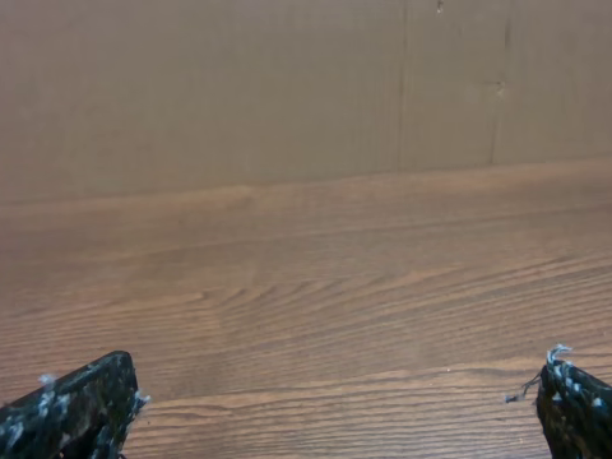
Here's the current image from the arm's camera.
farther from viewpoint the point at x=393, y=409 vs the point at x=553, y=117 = point at x=553, y=117
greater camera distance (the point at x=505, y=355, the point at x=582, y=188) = point at x=582, y=188
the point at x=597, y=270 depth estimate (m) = 0.38
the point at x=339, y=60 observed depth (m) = 0.55
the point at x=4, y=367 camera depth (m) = 0.35
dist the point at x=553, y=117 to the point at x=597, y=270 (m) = 0.32
